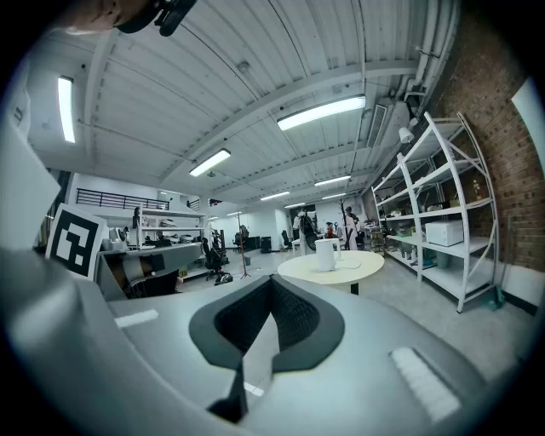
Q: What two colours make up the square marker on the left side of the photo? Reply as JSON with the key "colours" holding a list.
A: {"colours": ["black", "white"]}
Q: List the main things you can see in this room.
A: Shelves, round table, mug, desk, office chair, ceiling lights, brick wall
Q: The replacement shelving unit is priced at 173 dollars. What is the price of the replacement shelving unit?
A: 173 dollars
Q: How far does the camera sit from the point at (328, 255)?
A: 0.96 metres.
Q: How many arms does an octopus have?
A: Eight
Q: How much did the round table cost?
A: Can't tell from the photo
